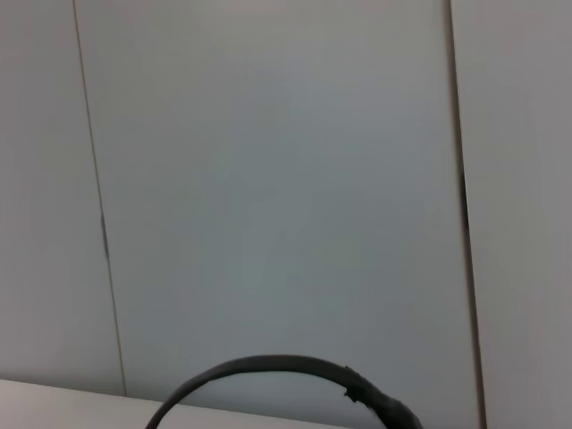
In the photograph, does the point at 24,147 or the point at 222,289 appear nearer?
the point at 222,289

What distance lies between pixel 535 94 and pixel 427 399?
25.1cm

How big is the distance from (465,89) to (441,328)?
186 millimetres

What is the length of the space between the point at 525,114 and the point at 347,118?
0.135 meters

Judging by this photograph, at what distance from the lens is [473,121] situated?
398 millimetres

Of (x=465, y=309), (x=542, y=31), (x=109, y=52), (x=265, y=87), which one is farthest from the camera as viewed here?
(x=109, y=52)

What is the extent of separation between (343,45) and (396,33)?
45 millimetres

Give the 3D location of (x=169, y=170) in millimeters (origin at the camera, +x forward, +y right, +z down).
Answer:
(549, -124, -46)

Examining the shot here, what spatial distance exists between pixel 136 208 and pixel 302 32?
256 millimetres

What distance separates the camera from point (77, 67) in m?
0.588

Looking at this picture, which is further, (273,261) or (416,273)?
(273,261)

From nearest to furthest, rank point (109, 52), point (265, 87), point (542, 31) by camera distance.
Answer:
point (542, 31), point (265, 87), point (109, 52)

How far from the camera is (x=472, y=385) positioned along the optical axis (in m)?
0.427

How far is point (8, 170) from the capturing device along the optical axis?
657mm

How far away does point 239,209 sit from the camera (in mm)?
515

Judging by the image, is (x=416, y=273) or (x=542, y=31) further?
(x=416, y=273)

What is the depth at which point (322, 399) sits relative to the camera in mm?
498

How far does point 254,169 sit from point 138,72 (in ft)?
0.540

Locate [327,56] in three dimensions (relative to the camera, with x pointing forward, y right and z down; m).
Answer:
(0.450, 0.029, -0.132)

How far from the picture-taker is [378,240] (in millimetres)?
449

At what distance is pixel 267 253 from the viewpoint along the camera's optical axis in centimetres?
50.5

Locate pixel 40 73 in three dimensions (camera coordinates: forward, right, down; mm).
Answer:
(614, -282, -160)

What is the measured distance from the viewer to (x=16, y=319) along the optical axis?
2.240 ft
